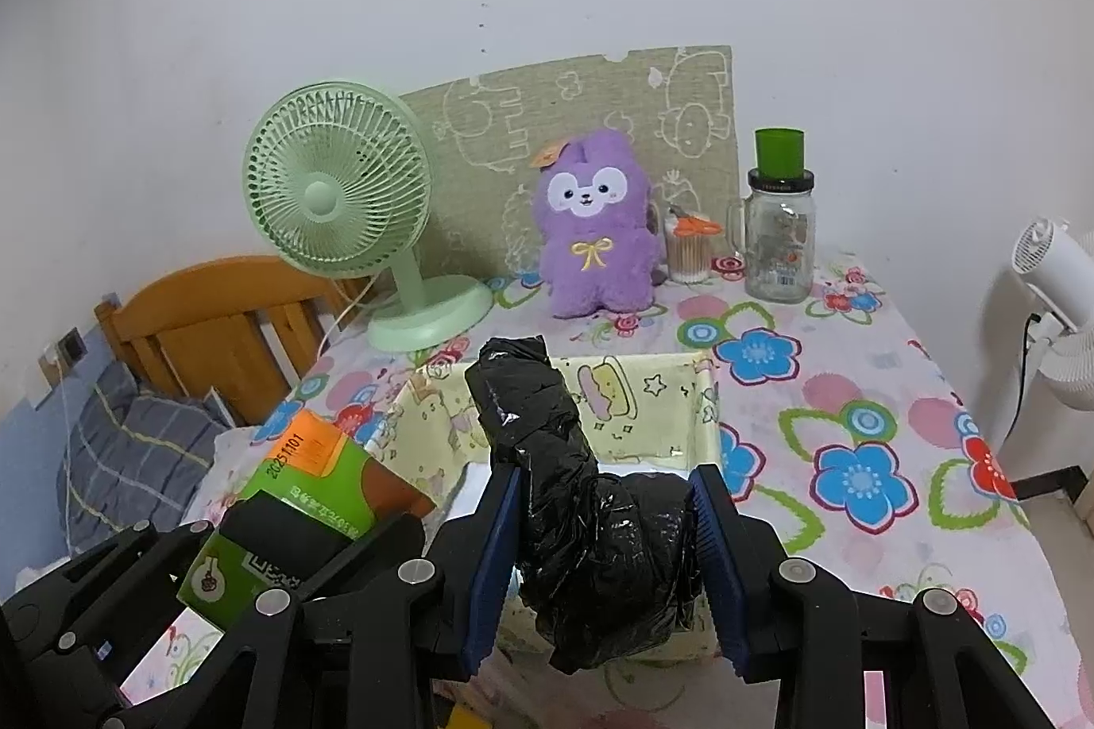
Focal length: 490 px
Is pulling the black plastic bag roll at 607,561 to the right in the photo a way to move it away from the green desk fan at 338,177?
yes
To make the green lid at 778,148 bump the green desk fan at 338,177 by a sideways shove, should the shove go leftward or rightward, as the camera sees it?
leftward
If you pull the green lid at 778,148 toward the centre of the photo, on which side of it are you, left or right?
left
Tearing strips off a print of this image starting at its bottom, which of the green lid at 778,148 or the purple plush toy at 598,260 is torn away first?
the purple plush toy
